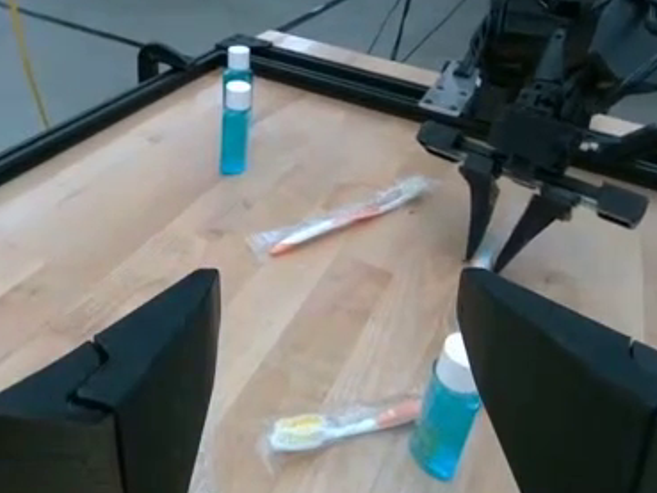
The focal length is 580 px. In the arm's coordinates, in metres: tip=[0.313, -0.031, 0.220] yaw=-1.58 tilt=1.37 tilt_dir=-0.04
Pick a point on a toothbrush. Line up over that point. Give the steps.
Toothbrush: at (305, 431)
Where the gripper would land: below the picture
Offset right in the picture ≈ 0.029 m
Offset up in the picture ≈ 0.125 m
Picture right, in the arm's axes = (cos(yaw), sin(yaw)) = (cos(-1.58), sin(-1.58)) = (-0.009, -1.000)
Picture up, in the arm's axes = (-sin(yaw), cos(yaw)) = (1.000, -0.009)
Move = offset right * picture right + offset up * picture up = 0.029 * (-0.009, -1.000) + 0.125 * (1.000, -0.009) = (0.125, -0.030) m
Goal = tip + move = (0.313, -0.031) + (0.125, -0.030) = (0.438, -0.061) m
Length of the move = sqrt(0.125^2 + (-0.030)^2) = 0.129 m
Lined up before the move (within 0.02 m)? 0.129 >= 0.02, so no
